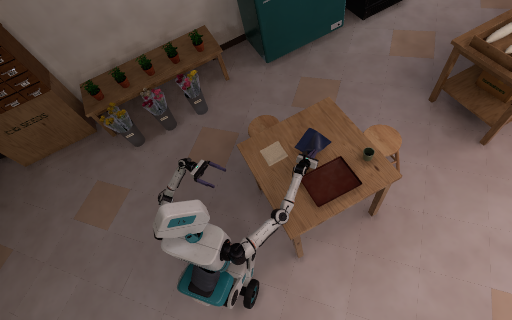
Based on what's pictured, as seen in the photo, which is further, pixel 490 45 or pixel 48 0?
pixel 48 0

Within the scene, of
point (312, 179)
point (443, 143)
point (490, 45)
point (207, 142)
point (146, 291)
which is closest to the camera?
point (312, 179)

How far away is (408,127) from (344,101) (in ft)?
2.21

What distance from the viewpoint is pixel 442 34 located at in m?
3.27

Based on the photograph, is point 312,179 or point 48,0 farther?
point 48,0

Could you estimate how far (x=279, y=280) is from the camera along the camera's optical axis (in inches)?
89.82

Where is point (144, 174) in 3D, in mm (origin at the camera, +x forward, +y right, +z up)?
(3044, -1178, -153)

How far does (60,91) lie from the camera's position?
3076mm

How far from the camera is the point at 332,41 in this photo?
353.7 cm

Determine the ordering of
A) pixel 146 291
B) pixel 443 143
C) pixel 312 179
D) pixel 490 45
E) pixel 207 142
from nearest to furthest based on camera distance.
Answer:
pixel 312 179
pixel 490 45
pixel 146 291
pixel 443 143
pixel 207 142

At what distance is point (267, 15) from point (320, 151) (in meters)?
1.80

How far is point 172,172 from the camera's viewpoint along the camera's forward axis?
9.813ft

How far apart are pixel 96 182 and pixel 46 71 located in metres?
1.26

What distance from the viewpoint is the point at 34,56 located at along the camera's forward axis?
2.91 metres

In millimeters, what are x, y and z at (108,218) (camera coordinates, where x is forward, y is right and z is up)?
(2853, -1461, -579)

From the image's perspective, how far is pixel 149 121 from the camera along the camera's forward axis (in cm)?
342.1

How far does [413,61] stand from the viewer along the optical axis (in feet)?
10.33

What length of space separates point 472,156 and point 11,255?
14.475ft

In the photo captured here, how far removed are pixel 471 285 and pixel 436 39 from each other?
2.60 meters

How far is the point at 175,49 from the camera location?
303.8 centimetres

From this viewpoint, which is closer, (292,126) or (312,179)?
(312,179)

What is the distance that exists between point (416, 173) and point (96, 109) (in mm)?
3180

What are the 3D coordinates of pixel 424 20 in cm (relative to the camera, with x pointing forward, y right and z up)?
(343.1, 200.6, 166.1)
